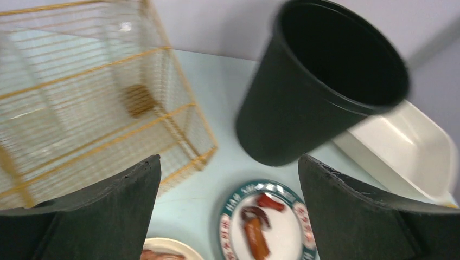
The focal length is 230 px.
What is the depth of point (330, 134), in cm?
37.3
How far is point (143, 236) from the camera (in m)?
0.12
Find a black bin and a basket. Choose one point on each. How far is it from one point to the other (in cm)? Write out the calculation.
Black bin: at (336, 43), depth ≈ 44.9 cm
Basket: at (100, 109), depth ≈ 47.0 cm
Gap across the image ≈ 48.5 cm
Depth gap = 47.0 − 44.9 = 2.1 cm
Straight-line distance = √(gap across the image² + depth gap²) = √(48.5² + 2.1²) = 48.5 cm
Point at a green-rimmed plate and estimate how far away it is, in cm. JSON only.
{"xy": [289, 238], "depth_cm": 45.1}
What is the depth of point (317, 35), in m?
0.45
